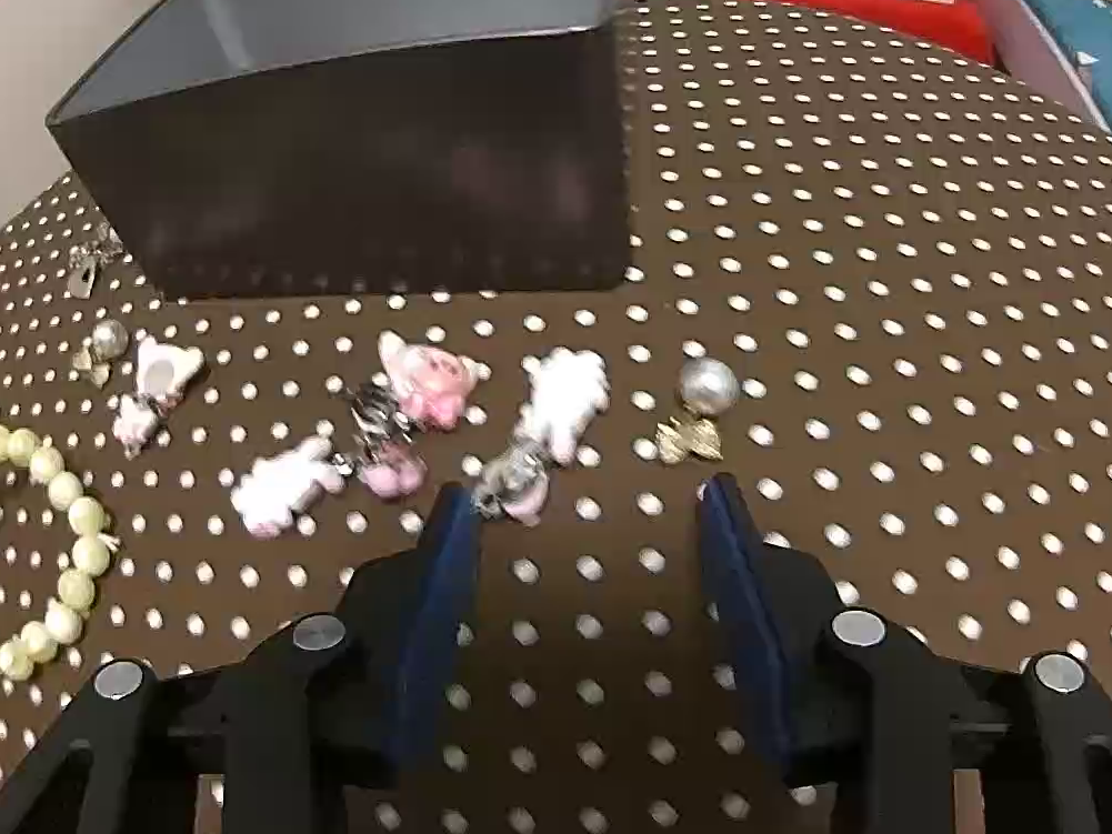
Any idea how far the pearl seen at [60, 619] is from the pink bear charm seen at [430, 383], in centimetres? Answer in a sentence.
They're about 10.7 cm apart.
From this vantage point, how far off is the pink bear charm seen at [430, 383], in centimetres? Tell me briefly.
Roughly 13.9 cm from the viewpoint.
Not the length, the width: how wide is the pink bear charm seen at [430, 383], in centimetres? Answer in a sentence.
My estimate is 1.8 cm.
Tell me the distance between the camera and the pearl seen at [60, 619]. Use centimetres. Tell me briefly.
Maybe 11.5 cm.
